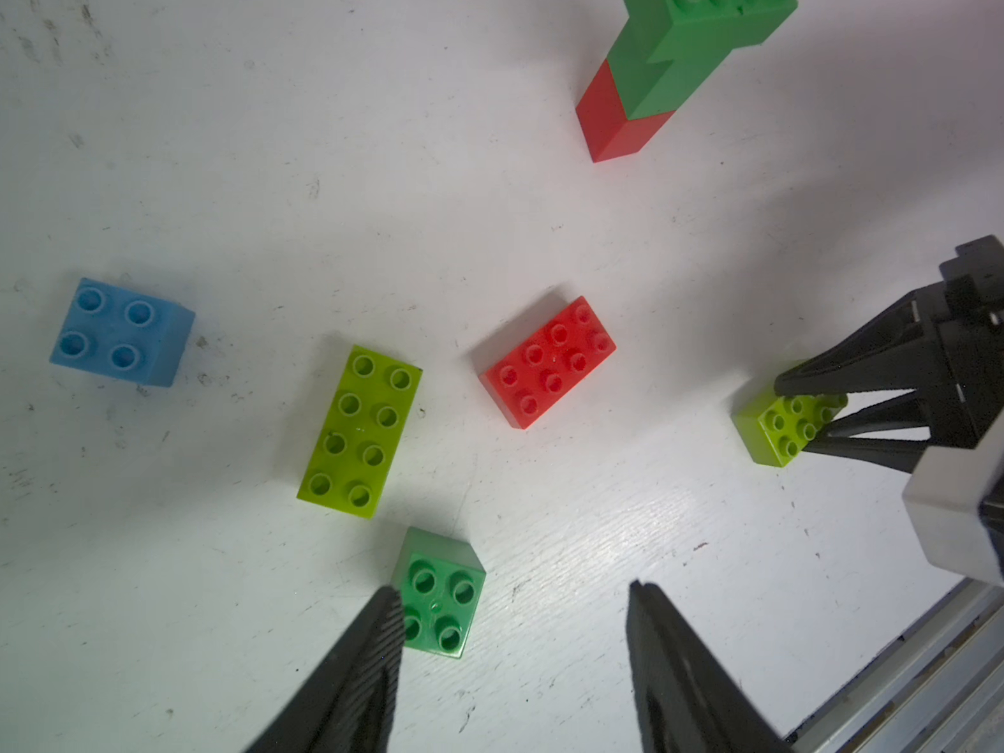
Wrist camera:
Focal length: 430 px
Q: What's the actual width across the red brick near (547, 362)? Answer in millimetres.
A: 32 millimetres
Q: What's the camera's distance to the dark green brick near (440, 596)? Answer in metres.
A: 0.17 metres
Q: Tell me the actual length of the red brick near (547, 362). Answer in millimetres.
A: 66 millimetres
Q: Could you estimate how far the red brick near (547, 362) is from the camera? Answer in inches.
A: 8 inches
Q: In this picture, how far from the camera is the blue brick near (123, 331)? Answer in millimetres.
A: 161 millimetres
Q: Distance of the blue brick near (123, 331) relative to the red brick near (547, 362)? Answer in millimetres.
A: 169 millimetres
